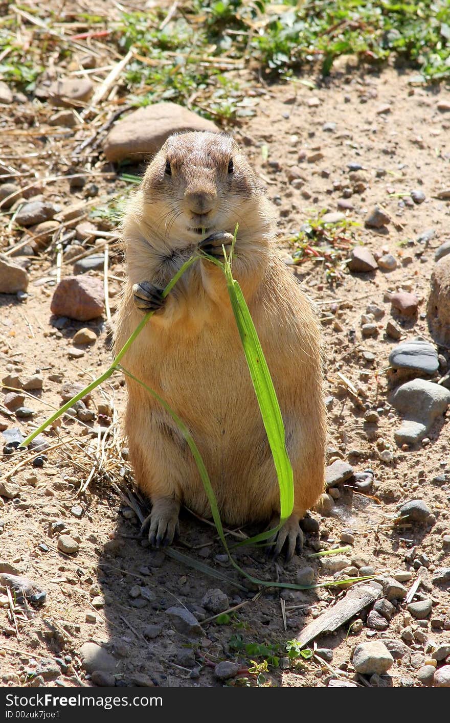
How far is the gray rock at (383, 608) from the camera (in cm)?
482.8
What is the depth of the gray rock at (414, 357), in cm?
622.7
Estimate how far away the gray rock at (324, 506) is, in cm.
578.5
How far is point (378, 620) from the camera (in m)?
4.762
